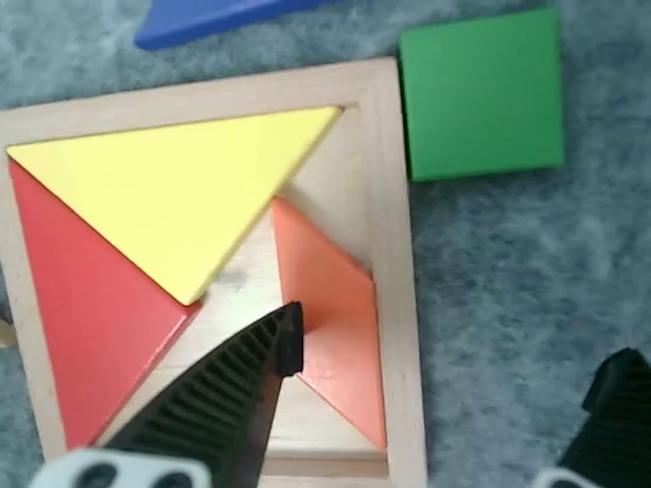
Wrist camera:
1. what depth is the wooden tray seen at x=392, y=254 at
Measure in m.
Approximately 0.126 meters
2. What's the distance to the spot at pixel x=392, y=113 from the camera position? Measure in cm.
Approximately 11.8 centimeters
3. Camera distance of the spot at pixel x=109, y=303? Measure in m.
Approximately 0.143 meters
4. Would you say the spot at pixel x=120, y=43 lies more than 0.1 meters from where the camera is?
Yes
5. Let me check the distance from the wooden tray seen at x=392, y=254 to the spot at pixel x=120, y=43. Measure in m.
Approximately 0.102 meters
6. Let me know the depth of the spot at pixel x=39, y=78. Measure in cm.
Approximately 14.8 centimeters
